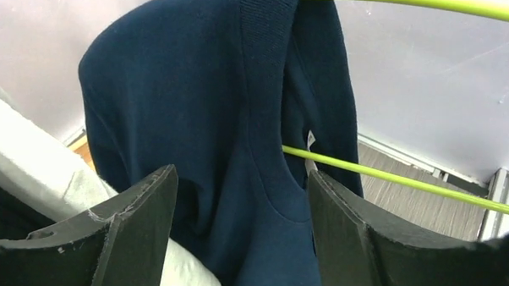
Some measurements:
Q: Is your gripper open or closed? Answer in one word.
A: Open
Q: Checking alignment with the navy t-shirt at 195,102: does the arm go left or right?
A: Left
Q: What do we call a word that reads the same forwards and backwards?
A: A word that reads the same in both directions is called a palindrome.
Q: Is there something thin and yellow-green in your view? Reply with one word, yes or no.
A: Yes
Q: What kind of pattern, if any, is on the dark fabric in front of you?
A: Plain, no pattern
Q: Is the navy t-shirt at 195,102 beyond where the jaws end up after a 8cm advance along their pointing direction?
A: Nope
